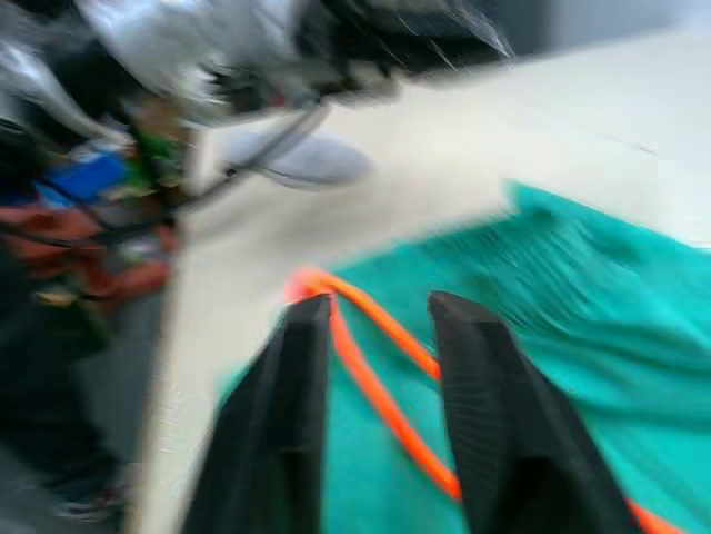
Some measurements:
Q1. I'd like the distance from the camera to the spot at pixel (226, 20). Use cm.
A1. Approx. 22.4 cm

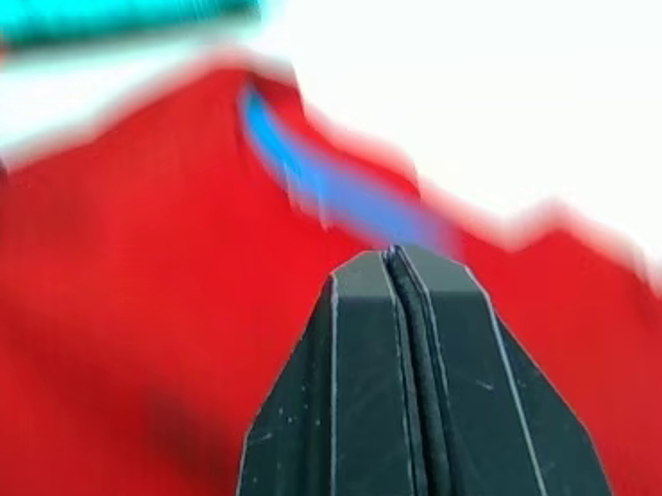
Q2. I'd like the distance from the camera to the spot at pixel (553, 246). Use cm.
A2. Approx. 18.9 cm

